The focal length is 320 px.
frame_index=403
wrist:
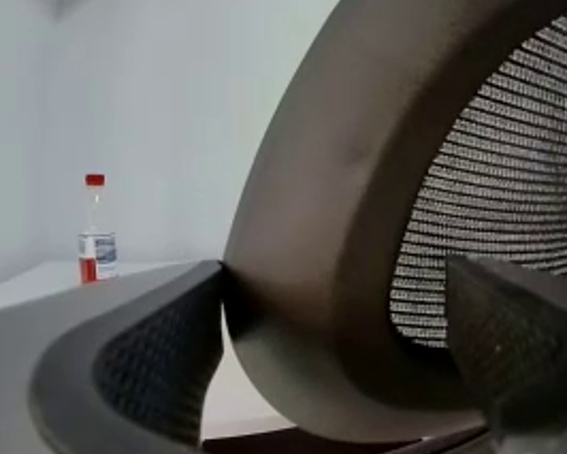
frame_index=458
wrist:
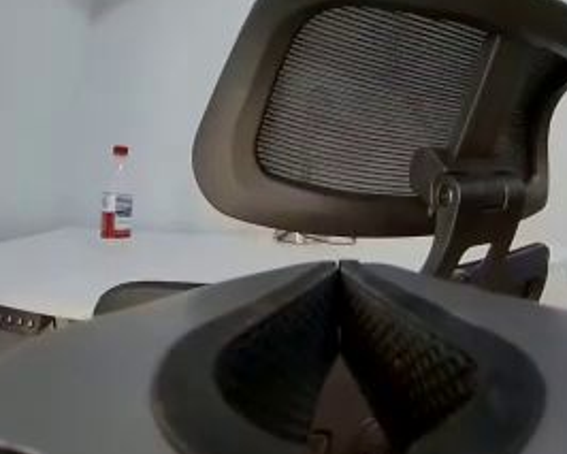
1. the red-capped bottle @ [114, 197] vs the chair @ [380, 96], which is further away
red-capped bottle
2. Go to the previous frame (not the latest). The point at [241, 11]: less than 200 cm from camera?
Yes.
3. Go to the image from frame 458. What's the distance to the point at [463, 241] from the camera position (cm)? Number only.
18.5
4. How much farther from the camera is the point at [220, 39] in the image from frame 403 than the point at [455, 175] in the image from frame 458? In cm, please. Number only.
65.9
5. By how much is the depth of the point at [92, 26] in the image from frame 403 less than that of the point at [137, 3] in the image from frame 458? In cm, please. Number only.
14.5
